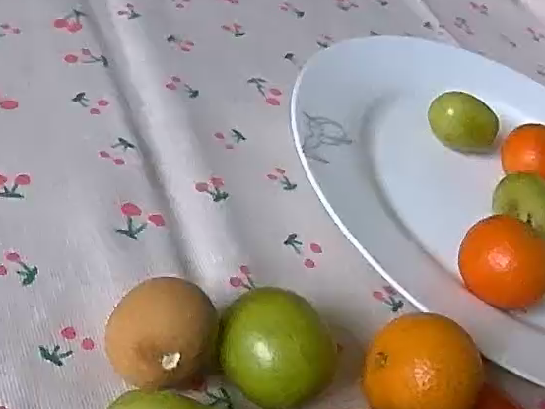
1. For the shortest reach from an image edge to the white plate at <403, 195>, should the arm enter from the left or right edge?
right
2. Would you be wrong to say the white plate at <403, 195> is in neither the centre nor the right of the picture?
yes
